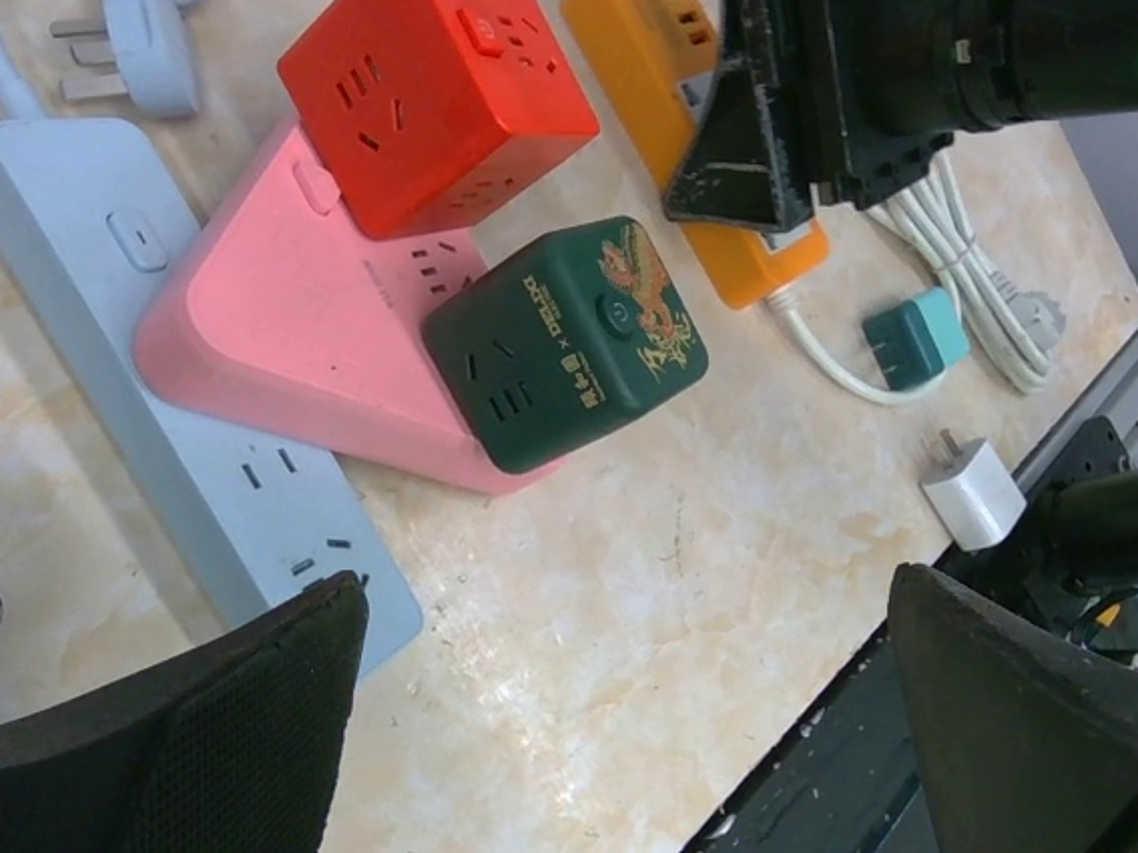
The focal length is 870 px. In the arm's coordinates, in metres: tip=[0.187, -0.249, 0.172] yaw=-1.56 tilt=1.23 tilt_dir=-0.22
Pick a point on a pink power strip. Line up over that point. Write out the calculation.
Pink power strip: pixel (277, 344)
Where the gripper would land: (362, 656)
Gap right in the picture ≈ -0.047 m
Gap up in the picture ≈ 0.073 m
Picture right, in the arm's axes = (cos(yaw), sin(yaw)) = (cos(-1.56), sin(-1.56)) = (0.011, -1.000)
Picture up, in the arm's axes = (-sin(yaw), cos(yaw)) = (1.000, 0.011)
Move = gap right × picture right + gap up × picture up = -0.047 × (0.011, -1.000) + 0.073 × (1.000, 0.011) = (0.072, 0.048) m
Goal = tip + move = (0.187, -0.249) + (0.072, 0.048) = (0.259, -0.201) m
Length of the move = √(0.072² + 0.048²) = 0.087 m
Lined up before moving (within 0.02 m)? 0.087 ≥ 0.02, so no
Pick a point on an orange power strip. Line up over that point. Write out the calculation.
Orange power strip: pixel (645, 31)
Where the gripper would land: (362, 656)
Gap right in the picture ≈ 0.083 m
Gap up in the picture ≈ 0.261 m
Picture right, in the arm's axes = (cos(yaw), sin(yaw)) = (cos(-1.56), sin(-1.56)) = (0.011, -1.000)
Picture up, in the arm's axes = (-sin(yaw), cos(yaw)) = (1.000, 0.011)
Move = gap right × picture right + gap up × picture up = 0.083 × (0.011, -1.000) + 0.261 × (1.000, 0.011) = (0.262, -0.080) m
Goal = tip + move = (0.187, -0.249) + (0.262, -0.080) = (0.449, -0.329) m
Length of the move = √(0.262² + (-0.080)²) = 0.274 m
Lined up before moving (within 0.02 m)? 0.274 ≥ 0.02, so no
